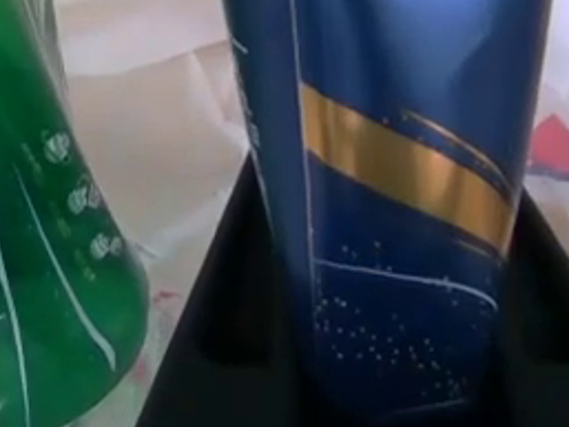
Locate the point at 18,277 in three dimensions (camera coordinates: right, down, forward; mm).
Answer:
(-54, 13, 154)

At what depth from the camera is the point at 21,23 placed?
135mm

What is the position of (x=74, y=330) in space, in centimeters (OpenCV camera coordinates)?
(-4.7, 2.7, 16.8)

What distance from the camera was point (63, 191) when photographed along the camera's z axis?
0.157m

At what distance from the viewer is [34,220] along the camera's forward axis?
0.152 m

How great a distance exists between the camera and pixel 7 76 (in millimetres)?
135

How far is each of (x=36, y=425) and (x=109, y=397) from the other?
0.81 inches

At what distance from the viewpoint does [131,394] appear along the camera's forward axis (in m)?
0.192

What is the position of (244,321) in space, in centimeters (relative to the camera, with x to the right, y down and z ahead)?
(-0.5, 1.3, 8.8)

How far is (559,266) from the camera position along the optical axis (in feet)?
0.301

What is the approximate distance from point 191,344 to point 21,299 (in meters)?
0.085

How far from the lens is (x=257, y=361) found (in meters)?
0.082

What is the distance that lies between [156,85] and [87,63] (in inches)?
1.05

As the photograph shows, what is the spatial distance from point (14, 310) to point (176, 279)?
3.20 inches

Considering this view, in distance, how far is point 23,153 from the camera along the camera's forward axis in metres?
0.144

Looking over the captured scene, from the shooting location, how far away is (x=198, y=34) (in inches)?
11.13

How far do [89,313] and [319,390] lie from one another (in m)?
0.102
